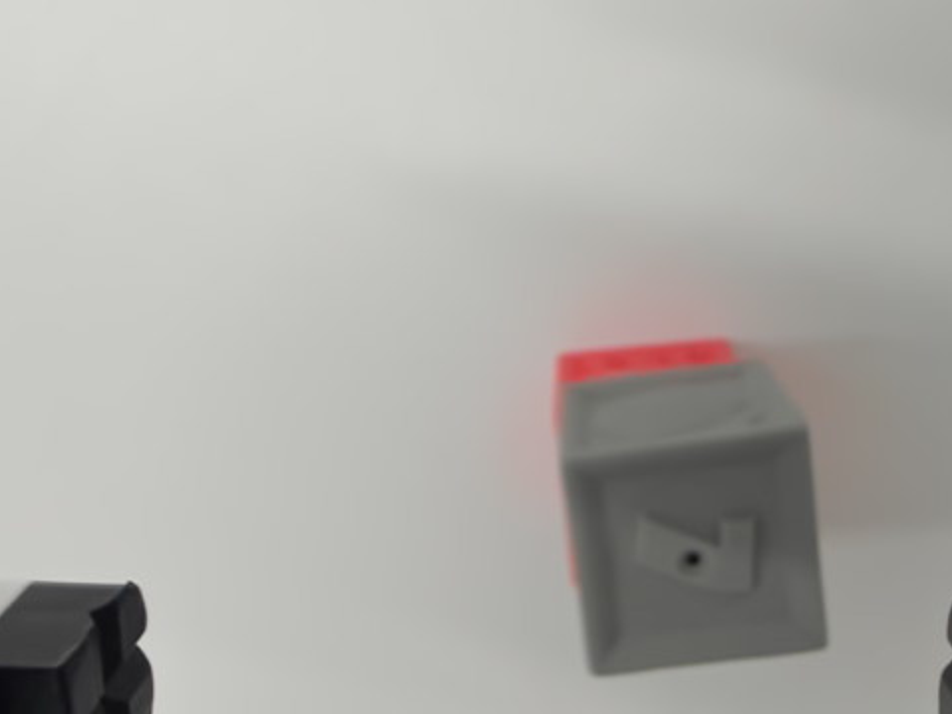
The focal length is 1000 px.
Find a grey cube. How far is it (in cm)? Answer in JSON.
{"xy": [690, 488], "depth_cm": 21.7}
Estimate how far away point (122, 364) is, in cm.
31.8
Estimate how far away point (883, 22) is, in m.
0.290
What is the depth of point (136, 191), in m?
0.304
